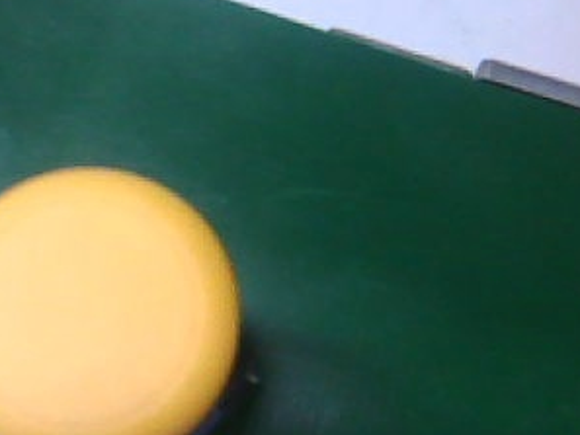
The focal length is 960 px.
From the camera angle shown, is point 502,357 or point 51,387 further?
point 502,357

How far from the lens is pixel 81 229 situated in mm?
108

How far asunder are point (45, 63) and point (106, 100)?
0.015 m

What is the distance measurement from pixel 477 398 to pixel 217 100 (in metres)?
0.082

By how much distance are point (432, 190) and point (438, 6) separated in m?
0.106

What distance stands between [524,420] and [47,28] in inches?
5.07

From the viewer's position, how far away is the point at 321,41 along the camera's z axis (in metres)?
0.212

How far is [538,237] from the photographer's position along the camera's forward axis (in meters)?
0.204

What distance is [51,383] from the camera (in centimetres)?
10.2

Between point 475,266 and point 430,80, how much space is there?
0.041m

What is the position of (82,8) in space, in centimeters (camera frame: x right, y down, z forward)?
(-4.5, -4.5, 21.0)

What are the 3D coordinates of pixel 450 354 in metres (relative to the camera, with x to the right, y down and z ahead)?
(0.032, 0.028, 0.196)

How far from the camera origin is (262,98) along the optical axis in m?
0.208

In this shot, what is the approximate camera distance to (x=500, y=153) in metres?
0.208

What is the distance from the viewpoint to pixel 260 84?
0.208 meters

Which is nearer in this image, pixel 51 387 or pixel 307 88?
pixel 51 387

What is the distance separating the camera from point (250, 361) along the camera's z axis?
19.3cm

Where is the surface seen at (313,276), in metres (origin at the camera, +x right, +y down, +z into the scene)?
(0.005, 0.012, 0.198)

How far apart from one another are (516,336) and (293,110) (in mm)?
66

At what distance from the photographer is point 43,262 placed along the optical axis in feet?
0.349
